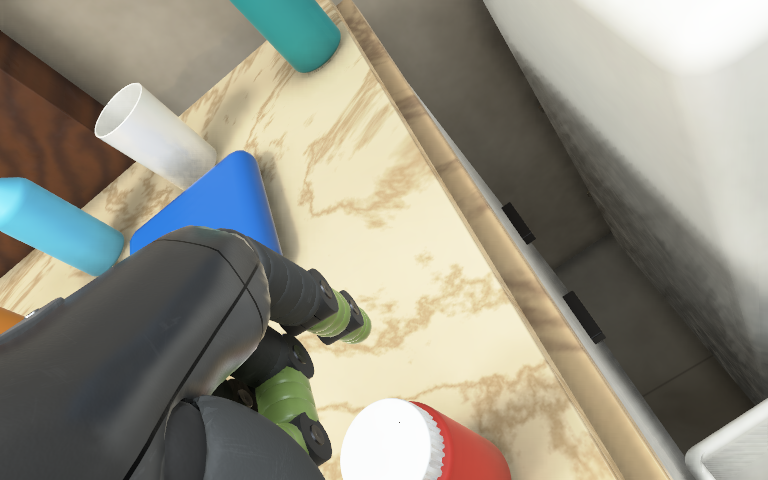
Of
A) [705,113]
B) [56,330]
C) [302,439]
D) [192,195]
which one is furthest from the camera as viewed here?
[192,195]

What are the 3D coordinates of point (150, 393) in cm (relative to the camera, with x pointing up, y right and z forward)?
(-2.3, -3.4, 8.8)

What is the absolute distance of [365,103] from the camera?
572 mm

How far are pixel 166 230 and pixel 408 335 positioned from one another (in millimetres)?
303

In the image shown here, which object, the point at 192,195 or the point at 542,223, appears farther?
the point at 542,223

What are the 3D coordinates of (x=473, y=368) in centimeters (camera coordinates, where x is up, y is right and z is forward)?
(-8.0, 5.6, 37.3)

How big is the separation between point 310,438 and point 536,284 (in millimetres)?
276

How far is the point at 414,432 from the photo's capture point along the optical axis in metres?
0.272

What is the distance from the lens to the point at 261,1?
22.81 inches

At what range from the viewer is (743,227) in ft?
1.610

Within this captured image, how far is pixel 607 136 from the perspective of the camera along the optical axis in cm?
66.4

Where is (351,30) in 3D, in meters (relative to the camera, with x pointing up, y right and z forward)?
(0.246, -0.038, 0.701)

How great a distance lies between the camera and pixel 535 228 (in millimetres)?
1276

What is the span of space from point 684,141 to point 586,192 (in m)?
0.840

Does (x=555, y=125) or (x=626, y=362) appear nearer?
(x=555, y=125)

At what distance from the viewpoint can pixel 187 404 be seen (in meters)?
0.099

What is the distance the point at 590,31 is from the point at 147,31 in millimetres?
561

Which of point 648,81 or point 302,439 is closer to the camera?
point 302,439

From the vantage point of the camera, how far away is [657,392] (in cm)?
115.3

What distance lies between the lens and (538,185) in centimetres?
118.6

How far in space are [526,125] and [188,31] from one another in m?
0.591

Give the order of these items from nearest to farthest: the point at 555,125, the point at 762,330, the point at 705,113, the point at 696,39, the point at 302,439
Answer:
1. the point at 302,439
2. the point at 696,39
3. the point at 705,113
4. the point at 762,330
5. the point at 555,125

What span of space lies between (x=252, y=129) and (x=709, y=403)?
3.145ft
